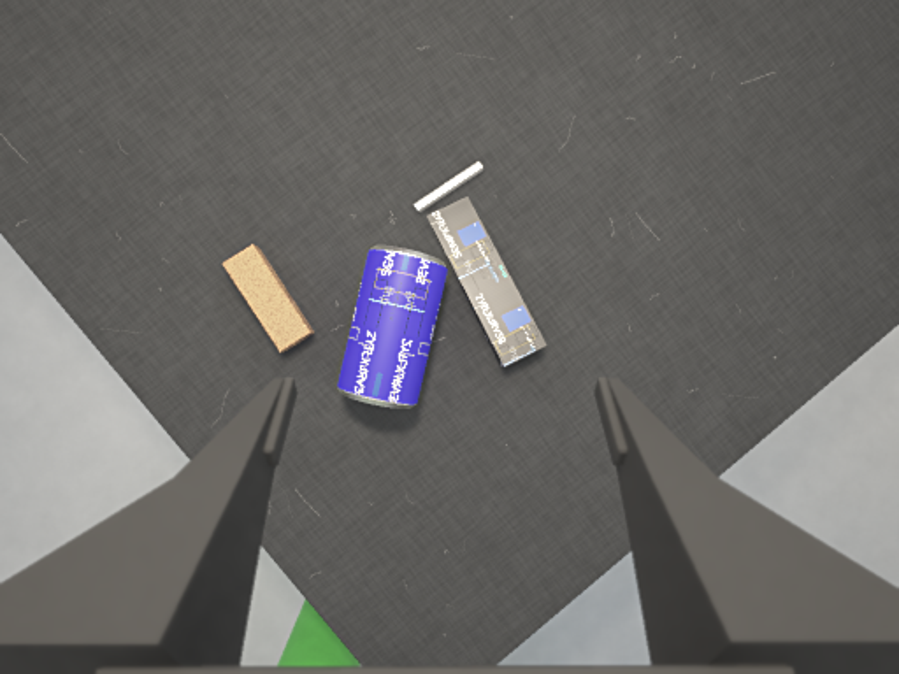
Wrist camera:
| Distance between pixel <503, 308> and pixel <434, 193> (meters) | 0.116 m |
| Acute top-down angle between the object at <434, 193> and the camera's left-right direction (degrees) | 34° |
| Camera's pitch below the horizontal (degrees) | 86° |
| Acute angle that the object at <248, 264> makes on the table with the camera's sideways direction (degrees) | 57° |
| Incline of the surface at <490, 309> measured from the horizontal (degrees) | 10° |
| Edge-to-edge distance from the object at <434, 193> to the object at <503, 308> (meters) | 0.006 m |
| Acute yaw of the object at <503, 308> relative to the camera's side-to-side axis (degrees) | 64° |
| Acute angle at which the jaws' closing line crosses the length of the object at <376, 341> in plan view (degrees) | 77° |
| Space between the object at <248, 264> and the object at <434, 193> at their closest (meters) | 0.133 m |
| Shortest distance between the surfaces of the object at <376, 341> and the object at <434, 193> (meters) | 0.042 m |
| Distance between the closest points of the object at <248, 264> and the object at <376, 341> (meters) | 0.035 m |
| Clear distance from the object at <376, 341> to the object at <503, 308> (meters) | 0.013 m |
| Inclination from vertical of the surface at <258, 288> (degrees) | 90° |
